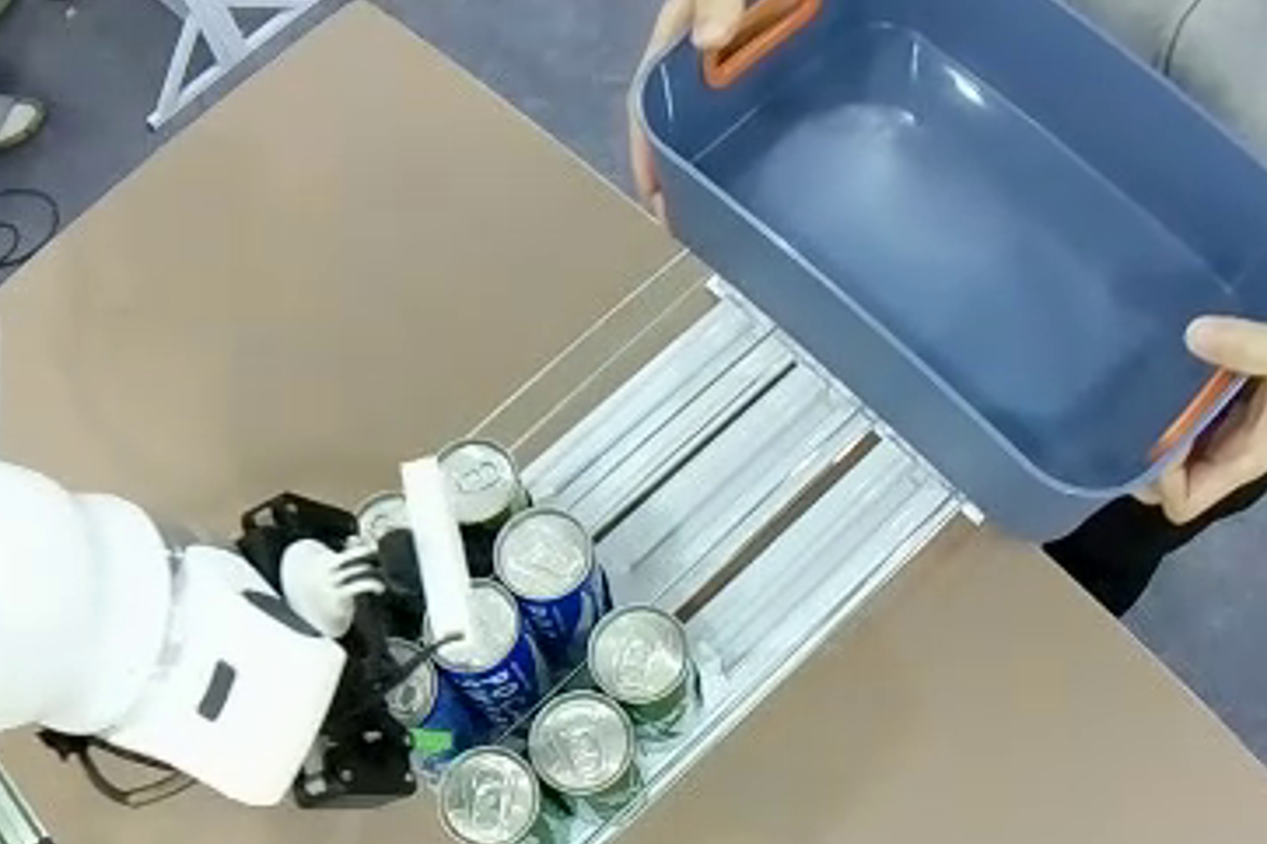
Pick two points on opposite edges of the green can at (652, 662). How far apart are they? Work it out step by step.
Physical size ≈ 4.7 cm
Edge pixels: (616, 699), (683, 632)
Apparent size = √((683 - 616)² + (699 - 632)²) = 95 px
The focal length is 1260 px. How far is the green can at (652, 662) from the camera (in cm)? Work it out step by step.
Distance from the camera = focal length × physical size / apparent size = 1260 × 4.7 / 95 = 62.3 cm
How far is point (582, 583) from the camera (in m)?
0.653
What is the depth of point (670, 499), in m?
0.794
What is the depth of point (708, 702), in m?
0.748
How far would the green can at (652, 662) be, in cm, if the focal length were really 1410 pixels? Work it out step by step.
Distance from the camera = focal length × physical size / apparent size = 1410 × 4.7 / 95 = 69.8 cm
